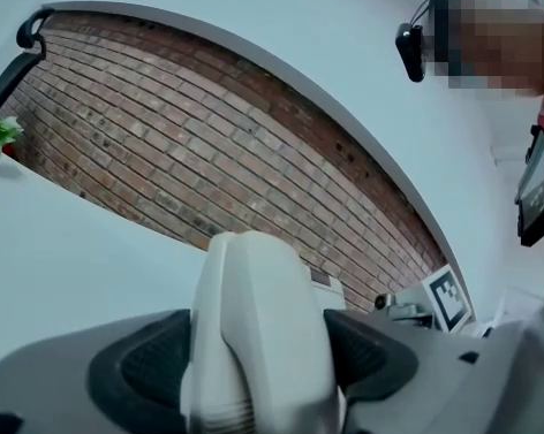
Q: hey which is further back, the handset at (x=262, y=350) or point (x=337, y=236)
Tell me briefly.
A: Point (x=337, y=236) is the more distant one.
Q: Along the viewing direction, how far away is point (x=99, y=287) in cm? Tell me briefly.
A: Looks like 16.8 cm.
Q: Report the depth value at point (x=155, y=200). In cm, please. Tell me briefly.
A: Approximately 55.6 cm.
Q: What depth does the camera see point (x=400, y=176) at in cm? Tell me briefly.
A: 68.2 cm, roughly.
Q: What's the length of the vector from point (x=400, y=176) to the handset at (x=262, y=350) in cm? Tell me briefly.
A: Roughly 88.1 cm.
